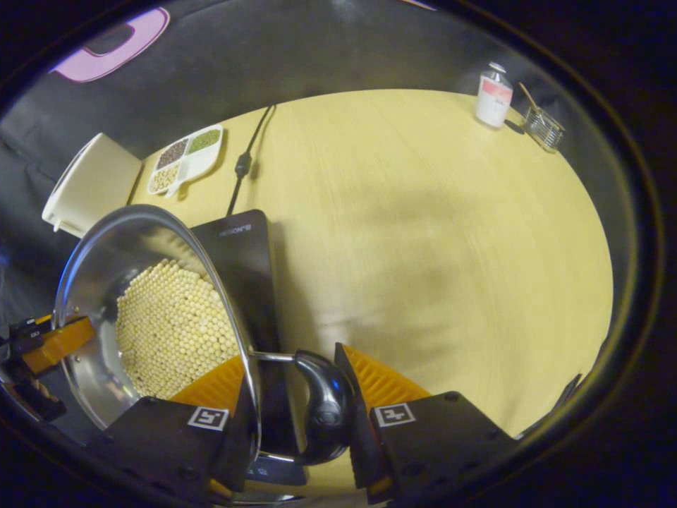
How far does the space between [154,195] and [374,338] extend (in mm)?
423

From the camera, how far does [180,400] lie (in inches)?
2.30

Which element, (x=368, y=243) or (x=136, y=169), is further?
(x=136, y=169)

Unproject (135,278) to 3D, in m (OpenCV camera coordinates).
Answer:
(-0.220, 0.030, 0.172)

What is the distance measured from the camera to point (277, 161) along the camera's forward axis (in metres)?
0.290

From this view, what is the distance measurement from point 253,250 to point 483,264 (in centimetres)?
23.9

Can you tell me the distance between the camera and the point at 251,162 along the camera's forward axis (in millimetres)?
265

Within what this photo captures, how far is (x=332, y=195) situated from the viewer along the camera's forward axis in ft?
0.854

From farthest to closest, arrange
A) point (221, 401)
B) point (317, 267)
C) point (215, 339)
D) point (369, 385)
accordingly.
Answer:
point (317, 267) → point (215, 339) → point (369, 385) → point (221, 401)

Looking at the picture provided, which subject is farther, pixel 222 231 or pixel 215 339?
pixel 222 231

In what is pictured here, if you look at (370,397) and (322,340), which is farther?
(322,340)

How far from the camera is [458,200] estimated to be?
24.4 cm

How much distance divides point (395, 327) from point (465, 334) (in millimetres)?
78

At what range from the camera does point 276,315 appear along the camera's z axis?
6.44 inches

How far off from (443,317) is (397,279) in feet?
0.218

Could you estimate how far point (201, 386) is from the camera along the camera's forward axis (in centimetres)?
7.6

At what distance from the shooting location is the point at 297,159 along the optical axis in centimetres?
28.7

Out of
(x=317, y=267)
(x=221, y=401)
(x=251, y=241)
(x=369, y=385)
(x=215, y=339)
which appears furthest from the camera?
(x=317, y=267)

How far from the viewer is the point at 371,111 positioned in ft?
1.037

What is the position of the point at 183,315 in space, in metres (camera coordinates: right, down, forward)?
(-0.138, 0.064, 0.161)

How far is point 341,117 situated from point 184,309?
0.383m

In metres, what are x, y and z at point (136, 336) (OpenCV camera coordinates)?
(-0.213, 0.103, 0.154)

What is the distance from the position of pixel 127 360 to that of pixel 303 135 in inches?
17.02
